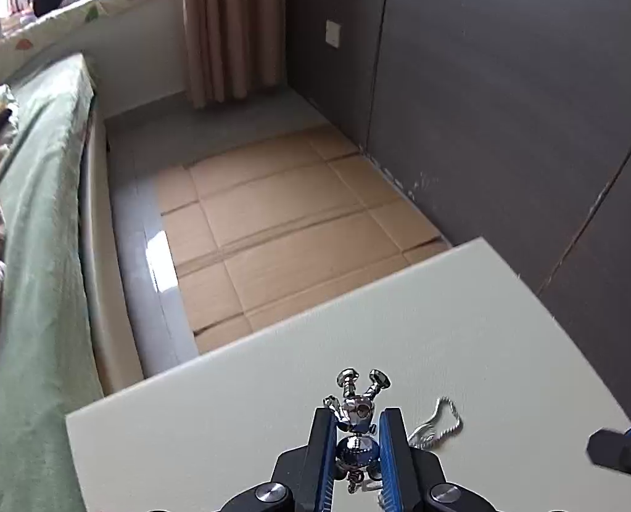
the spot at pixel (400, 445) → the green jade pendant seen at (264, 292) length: not in the image
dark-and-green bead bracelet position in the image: no dark-and-green bead bracelet in this image
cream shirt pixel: no cream shirt visible
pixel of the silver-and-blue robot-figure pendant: (357, 418)
